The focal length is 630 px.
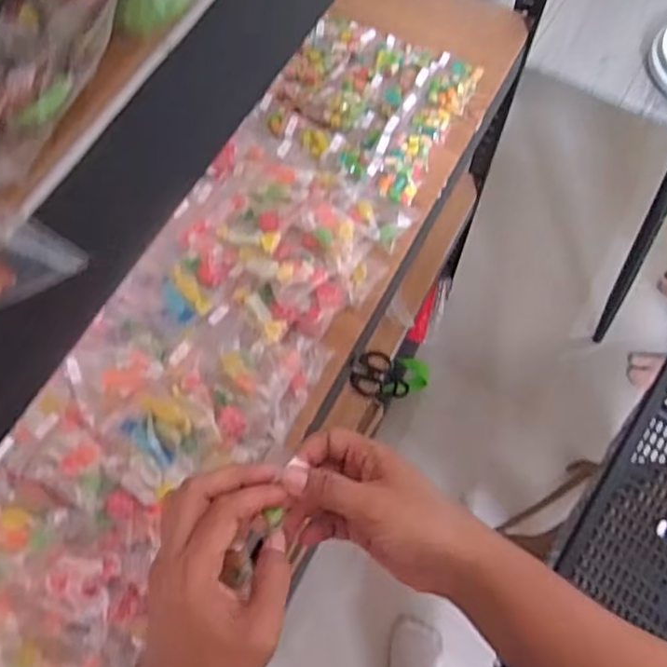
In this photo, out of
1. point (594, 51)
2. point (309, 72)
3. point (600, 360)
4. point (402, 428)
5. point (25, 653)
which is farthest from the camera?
point (402, 428)

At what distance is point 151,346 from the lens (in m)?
0.54

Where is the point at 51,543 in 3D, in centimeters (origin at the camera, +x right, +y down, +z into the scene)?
(-20.6, 15.2, 50.6)

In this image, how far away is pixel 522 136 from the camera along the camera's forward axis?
4.506ft

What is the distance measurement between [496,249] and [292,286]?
3.237 feet

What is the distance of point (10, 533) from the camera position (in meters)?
0.50

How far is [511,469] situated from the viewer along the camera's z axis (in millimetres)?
1462

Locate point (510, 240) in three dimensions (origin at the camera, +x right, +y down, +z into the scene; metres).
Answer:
(0.409, -0.217, 1.423)

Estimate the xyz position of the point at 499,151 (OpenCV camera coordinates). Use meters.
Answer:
(0.377, -0.414, 1.374)

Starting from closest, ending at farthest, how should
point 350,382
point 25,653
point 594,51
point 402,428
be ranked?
point 25,653
point 594,51
point 350,382
point 402,428

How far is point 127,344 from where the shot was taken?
0.54 m

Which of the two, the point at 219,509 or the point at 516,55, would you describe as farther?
the point at 516,55

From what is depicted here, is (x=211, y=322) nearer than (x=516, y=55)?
Yes

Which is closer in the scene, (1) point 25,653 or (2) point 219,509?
(2) point 219,509

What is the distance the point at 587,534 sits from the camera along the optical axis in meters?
0.84

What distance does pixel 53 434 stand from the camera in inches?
20.42

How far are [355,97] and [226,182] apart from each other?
16.1cm

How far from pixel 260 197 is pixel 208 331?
5.19 inches

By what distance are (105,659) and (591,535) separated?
608mm

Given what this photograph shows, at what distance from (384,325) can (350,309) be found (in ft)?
1.20

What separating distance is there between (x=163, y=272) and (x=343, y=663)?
3.029 feet

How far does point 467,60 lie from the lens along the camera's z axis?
663mm

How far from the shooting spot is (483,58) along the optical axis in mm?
657
